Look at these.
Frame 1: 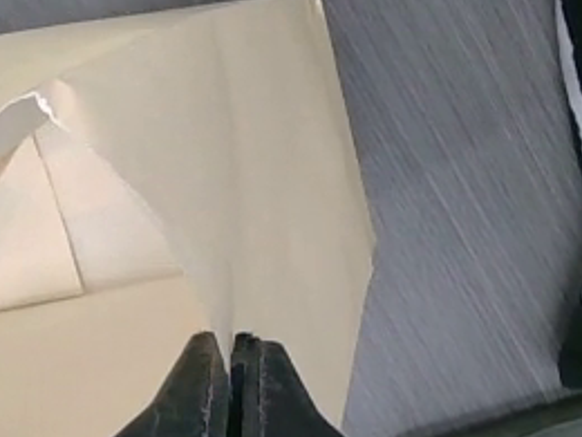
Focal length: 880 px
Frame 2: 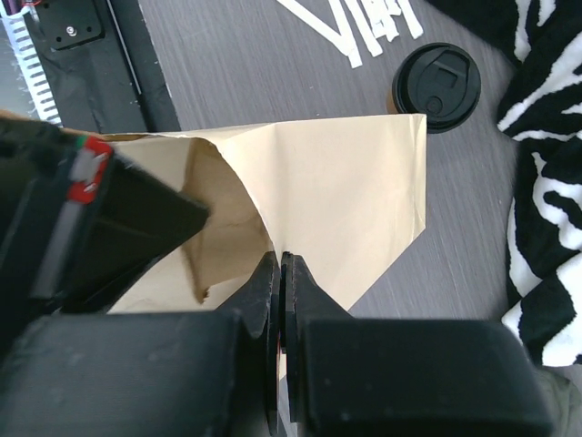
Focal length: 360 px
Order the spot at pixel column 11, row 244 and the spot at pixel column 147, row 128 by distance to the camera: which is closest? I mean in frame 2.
The spot at pixel column 11, row 244.
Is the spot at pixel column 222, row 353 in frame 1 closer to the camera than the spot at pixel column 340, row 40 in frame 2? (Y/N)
Y.
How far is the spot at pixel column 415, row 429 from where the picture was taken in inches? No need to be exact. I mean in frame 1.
19 inches.
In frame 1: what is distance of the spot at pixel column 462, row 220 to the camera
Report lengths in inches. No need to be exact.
18 inches.
